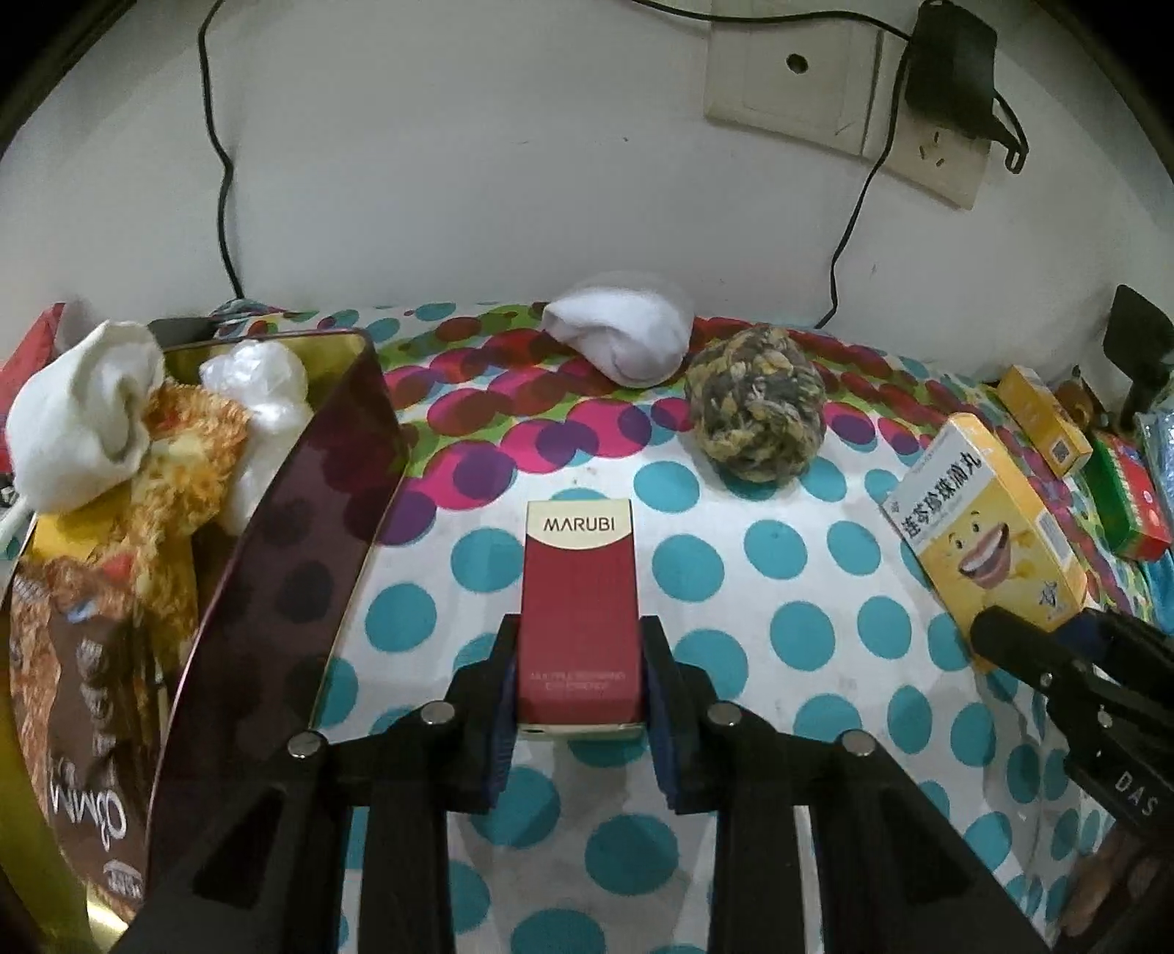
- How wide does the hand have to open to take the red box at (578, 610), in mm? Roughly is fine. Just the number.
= 28
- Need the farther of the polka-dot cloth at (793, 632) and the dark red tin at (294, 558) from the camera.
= polka-dot cloth
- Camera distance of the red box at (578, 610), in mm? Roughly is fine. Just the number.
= 105
